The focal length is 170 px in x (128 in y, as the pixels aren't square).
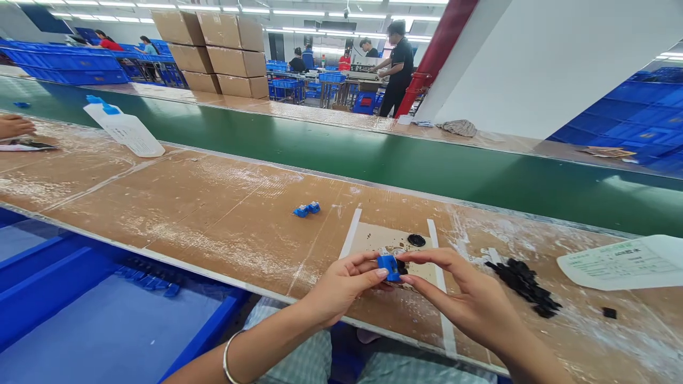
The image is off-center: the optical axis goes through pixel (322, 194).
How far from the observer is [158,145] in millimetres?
555

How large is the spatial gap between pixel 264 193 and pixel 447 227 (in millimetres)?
474

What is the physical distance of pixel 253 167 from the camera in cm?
55.9

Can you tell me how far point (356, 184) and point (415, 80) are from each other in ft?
5.805

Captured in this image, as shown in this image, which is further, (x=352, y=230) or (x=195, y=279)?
(x=195, y=279)

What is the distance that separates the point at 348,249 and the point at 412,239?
149 millimetres

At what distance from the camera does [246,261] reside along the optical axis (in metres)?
0.315

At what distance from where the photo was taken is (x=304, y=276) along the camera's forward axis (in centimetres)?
29.8

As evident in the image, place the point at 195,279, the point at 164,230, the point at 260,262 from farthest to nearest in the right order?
1. the point at 195,279
2. the point at 164,230
3. the point at 260,262

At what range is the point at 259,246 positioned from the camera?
1.111 ft

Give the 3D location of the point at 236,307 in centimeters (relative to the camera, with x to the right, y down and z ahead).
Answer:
(-21.2, 37.0, 42.1)

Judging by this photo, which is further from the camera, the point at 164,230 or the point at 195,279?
the point at 195,279

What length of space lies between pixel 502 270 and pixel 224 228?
572mm

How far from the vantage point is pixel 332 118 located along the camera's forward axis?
1.076 metres

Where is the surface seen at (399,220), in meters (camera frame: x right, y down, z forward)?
(0.189, 0.082, 0.417)

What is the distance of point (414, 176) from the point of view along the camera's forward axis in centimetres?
161.6

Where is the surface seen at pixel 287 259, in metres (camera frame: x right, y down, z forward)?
(-0.066, 0.161, 0.322)

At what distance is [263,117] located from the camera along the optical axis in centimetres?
195.0

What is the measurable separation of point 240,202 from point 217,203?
0.053 metres

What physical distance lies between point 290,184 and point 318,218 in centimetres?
16.9

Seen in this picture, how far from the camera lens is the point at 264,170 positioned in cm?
55.0

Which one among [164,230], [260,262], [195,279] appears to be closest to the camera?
[260,262]

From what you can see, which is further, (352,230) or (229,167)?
(229,167)
